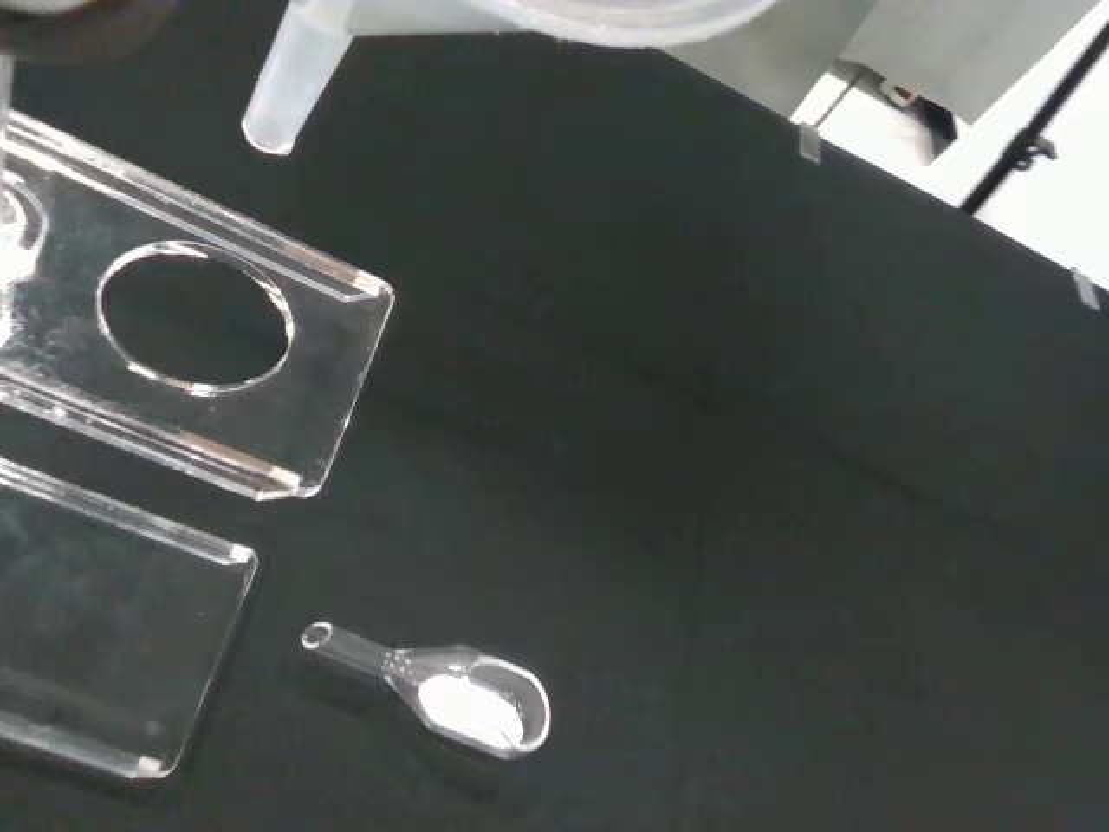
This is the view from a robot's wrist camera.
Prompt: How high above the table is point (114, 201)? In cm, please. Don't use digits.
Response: nineteen centimetres

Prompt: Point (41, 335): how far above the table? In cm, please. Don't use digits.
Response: eighteen centimetres

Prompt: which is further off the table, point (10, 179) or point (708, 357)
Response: point (10, 179)

